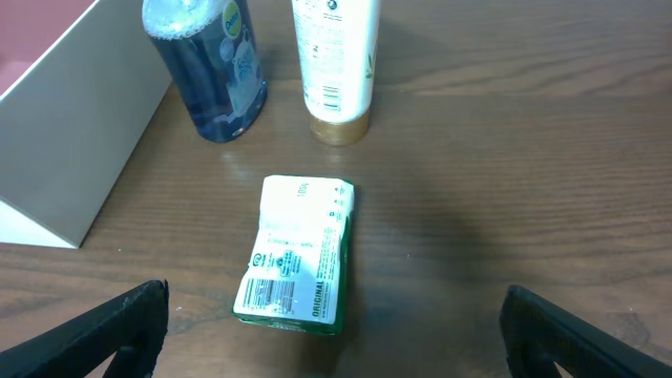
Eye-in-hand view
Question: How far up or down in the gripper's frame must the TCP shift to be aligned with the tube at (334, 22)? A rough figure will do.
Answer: The up/down move of the end effector in its own frame that lines it up with the tube at (334, 22) is 8 centimetres up.

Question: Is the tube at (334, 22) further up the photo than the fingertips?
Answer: Yes.

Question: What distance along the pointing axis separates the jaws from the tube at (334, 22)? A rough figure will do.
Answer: The fingertips would draw level with the tube at (334, 22) after a forward move of 13 centimetres.

